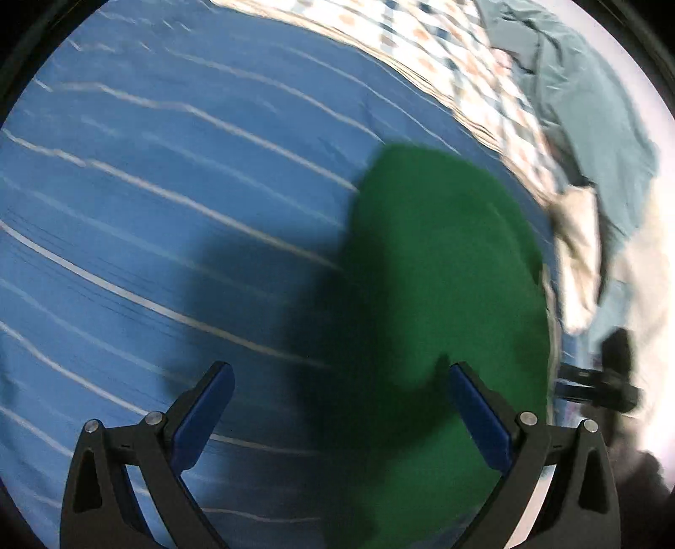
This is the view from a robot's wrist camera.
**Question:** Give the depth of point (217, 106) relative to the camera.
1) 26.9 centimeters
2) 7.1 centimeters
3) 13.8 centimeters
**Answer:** 3)

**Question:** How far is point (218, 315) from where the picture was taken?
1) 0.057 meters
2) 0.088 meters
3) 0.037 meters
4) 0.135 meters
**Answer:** 4)

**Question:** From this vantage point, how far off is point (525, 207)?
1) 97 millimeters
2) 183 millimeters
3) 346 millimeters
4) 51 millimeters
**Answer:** 3)

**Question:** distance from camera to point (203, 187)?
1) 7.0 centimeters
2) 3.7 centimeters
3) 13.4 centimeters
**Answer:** 3)

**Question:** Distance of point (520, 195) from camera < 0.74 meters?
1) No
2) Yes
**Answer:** 2)

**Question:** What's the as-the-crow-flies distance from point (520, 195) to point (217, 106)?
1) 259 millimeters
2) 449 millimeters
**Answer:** 2)

